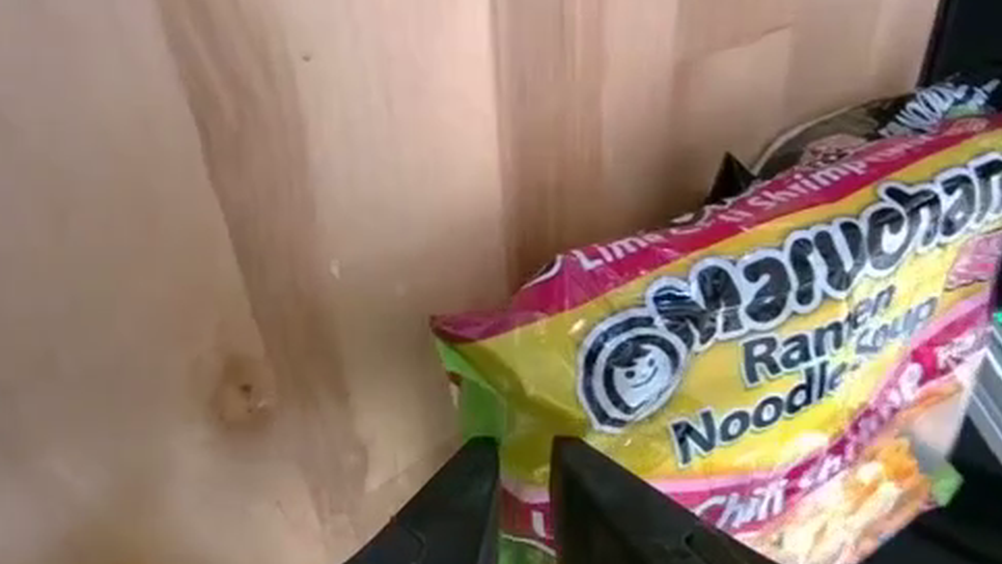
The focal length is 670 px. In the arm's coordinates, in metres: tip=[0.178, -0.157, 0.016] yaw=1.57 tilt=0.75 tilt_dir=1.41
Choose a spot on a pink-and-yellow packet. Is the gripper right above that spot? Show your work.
Pink-and-yellow packet: pixel (795, 334)
Going straight down, the gripper lands at: (529, 477)
Gap right in the image: about 0.049 m
Gap up in the image: about 0.017 m
Image right, in the arm's axes = (cos(yaw), sin(yaw)) = (cos(1.57), sin(1.57)) = (0.001, 1.000)
Image up, in the arm's axes = (-sin(yaw), cos(yaw)) = (-1.000, 0.001)
Move = gap right * image right + gap up * image up = 0.049 * (0.001, 1.000) + 0.017 * (-1.000, 0.001) = (-0.017, 0.049) m
New position = tip + move = (0.178, -0.157) + (-0.017, 0.049) = (0.161, -0.108) m
Distance to move = sqrt((-0.017)^2 + 0.049^2) = 0.052 m
Lined up (within 0.02 m)? 0.052 >= 0.02, so no
